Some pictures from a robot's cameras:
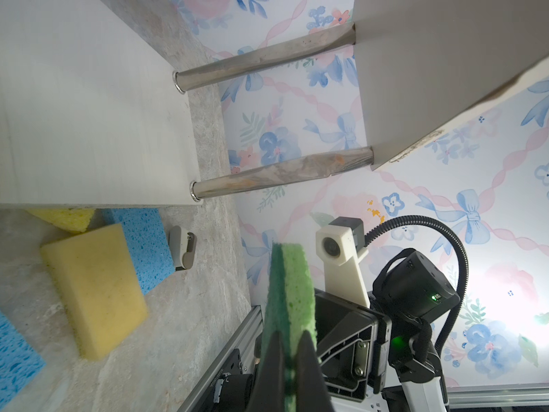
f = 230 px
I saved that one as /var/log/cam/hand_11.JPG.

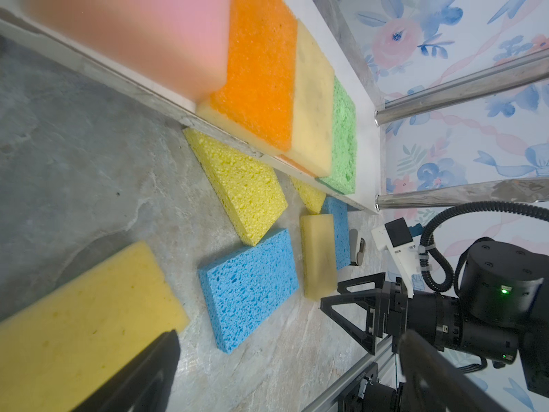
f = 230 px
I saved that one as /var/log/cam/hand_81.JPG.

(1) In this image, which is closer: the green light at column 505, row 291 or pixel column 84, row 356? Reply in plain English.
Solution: Pixel column 84, row 356 is the nearer one.
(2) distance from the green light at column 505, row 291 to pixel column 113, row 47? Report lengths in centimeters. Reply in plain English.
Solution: Straight line: 32.2 centimetres.
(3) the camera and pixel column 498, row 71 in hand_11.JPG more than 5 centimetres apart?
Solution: Yes.
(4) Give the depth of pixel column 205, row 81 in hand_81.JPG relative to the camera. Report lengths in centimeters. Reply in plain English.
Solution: 12.6 centimetres from the camera.
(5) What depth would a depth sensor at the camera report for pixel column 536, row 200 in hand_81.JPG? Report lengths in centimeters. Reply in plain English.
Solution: The camera is 27.9 centimetres from pixel column 536, row 200 in hand_81.JPG.
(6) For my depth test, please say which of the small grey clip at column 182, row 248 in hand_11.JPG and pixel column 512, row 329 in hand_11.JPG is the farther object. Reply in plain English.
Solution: Pixel column 512, row 329 in hand_11.JPG, it's more distant.
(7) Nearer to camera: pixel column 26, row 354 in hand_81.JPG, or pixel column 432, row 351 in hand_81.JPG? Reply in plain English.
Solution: Pixel column 432, row 351 in hand_81.JPG is in front.
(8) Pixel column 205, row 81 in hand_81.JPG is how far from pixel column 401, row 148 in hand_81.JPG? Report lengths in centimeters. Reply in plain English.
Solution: About 81.7 centimetres.
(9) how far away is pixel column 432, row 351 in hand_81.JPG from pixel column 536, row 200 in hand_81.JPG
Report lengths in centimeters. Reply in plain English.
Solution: That's roughly 35.8 centimetres.
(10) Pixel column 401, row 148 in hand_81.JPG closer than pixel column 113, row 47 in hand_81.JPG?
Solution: No.
